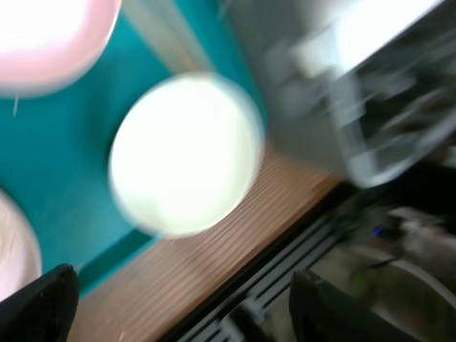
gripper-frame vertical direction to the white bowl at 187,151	down
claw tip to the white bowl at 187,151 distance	15.8 centimetres
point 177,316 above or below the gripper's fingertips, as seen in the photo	below
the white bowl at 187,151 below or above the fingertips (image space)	above
